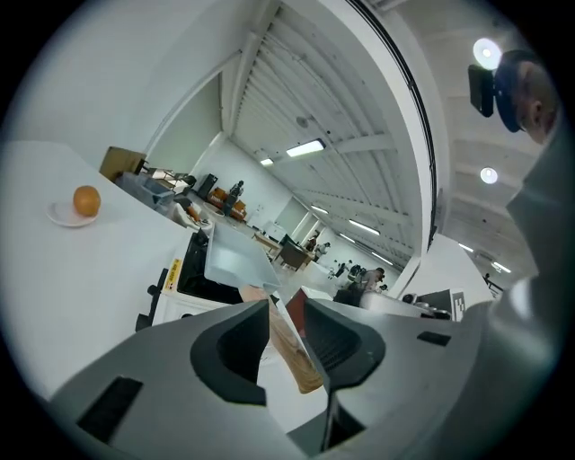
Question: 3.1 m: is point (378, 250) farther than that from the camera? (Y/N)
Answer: Y

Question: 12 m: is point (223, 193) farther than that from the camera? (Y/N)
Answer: N

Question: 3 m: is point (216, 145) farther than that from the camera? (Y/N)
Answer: Y

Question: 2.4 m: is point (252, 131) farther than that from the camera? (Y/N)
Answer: Y

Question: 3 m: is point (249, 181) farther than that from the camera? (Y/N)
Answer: Y

